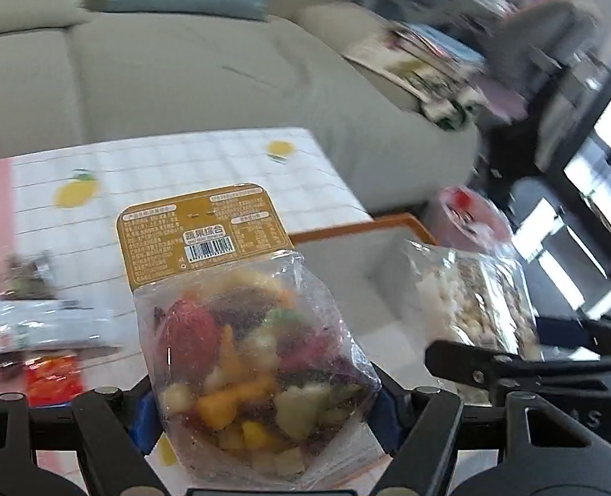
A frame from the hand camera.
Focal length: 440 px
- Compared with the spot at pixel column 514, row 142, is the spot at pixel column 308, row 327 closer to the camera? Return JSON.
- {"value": true}
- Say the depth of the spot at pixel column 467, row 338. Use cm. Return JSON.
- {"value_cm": 19.5}
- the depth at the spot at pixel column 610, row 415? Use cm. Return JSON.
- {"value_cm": 10.8}
